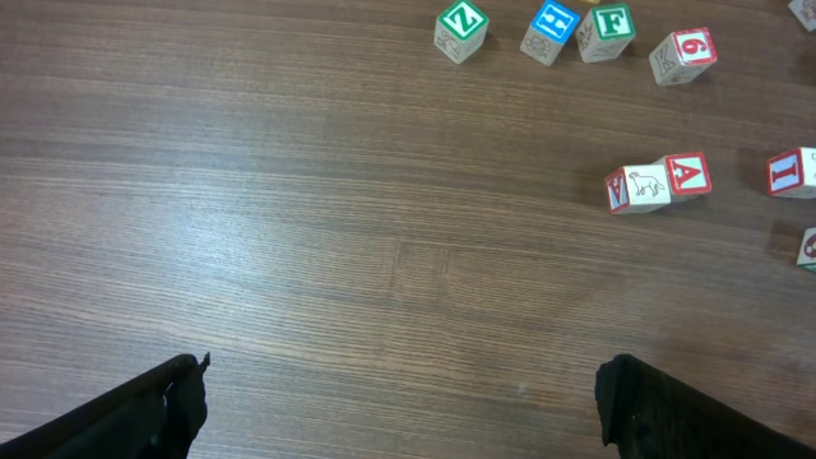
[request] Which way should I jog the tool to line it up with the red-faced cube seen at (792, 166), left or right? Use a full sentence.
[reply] In the photo, the red-faced cube seen at (792, 166) is found to the right of the gripper.
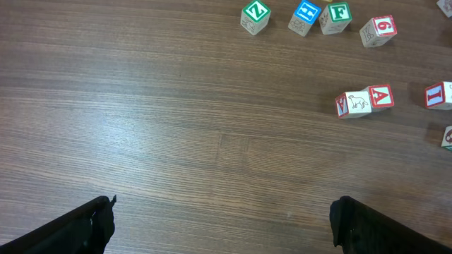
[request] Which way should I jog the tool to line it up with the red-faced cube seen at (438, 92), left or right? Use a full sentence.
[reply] In the photo, the red-faced cube seen at (438, 92) is found to the right of the gripper.
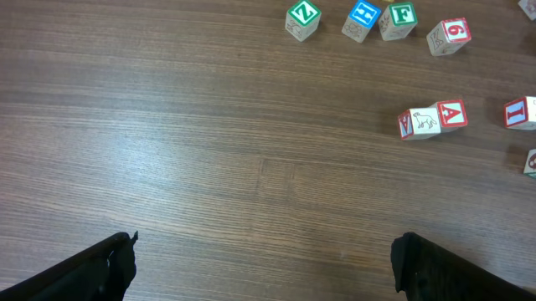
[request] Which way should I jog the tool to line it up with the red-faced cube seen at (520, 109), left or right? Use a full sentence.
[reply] In the photo, the red-faced cube seen at (520, 109) is found to the right of the gripper.
